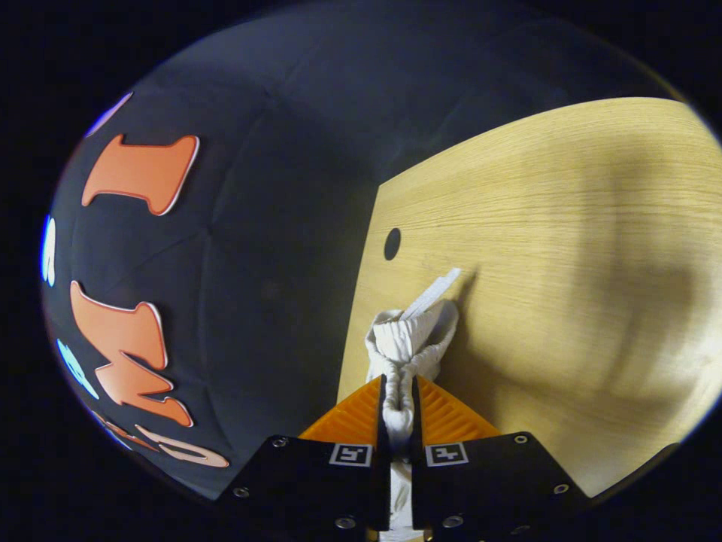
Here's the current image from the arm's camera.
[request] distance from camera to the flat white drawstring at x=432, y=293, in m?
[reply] approx. 0.170 meters
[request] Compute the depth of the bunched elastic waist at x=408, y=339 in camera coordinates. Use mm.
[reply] approx. 150 millimeters
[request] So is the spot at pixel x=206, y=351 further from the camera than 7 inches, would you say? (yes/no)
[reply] yes
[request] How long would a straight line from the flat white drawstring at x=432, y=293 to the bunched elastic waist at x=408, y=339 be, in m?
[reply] approx. 0.042 meters
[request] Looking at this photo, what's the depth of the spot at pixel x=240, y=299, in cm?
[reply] approx. 44.2 centimeters
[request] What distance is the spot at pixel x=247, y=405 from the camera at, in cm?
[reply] approx. 46.0 centimeters
